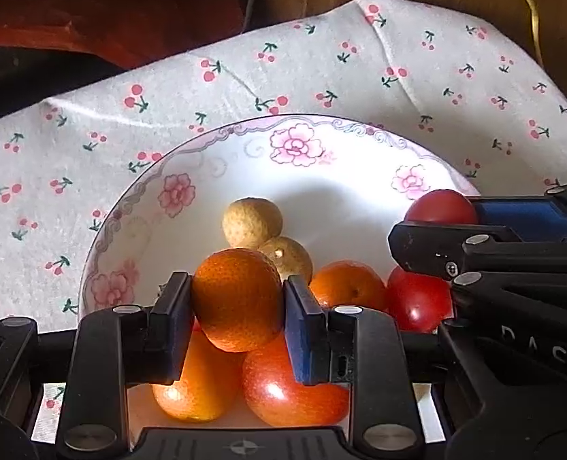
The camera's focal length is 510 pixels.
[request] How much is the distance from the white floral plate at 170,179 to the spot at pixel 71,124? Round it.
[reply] about 9 cm
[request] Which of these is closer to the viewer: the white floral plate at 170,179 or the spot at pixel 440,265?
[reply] the spot at pixel 440,265
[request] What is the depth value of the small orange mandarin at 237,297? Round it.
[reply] about 14 cm
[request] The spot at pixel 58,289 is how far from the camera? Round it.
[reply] about 22 cm
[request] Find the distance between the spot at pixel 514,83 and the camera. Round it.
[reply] about 31 cm
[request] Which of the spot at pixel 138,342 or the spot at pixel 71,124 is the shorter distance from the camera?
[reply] the spot at pixel 138,342
